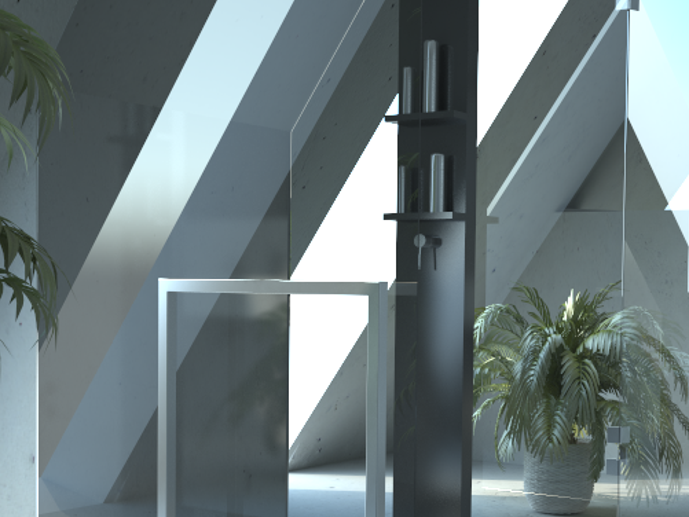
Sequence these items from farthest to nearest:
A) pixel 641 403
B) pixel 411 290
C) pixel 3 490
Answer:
1. pixel 3 490
2. pixel 641 403
3. pixel 411 290

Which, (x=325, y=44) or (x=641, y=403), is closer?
(x=325, y=44)

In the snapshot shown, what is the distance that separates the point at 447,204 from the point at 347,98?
1.02m

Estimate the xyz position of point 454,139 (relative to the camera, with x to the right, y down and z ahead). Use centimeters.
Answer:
(33, -35, 366)

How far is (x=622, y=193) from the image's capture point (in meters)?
3.38

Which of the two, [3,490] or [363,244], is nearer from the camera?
[363,244]

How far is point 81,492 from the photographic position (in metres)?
3.21

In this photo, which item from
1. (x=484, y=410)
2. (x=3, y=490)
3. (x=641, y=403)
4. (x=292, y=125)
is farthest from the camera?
(x=484, y=410)

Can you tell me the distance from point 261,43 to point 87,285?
0.81 metres

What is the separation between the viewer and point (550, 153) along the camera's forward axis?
11.6ft

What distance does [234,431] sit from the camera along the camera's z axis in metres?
2.89

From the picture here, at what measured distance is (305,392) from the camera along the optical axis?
276 centimetres

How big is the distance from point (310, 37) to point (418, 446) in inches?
56.8

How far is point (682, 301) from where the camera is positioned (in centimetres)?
259

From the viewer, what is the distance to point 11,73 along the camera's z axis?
3274 mm

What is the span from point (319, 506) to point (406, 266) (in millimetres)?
585

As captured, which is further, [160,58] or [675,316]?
[160,58]

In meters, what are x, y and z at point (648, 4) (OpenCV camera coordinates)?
(0.77, -0.65, 3.09)

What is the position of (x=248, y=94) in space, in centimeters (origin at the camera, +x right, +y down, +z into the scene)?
(-22, -38, 289)

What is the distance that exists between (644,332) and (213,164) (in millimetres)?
1138

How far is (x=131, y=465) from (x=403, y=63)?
124 centimetres

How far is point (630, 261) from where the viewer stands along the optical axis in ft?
10.7

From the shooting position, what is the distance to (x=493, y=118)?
3647mm
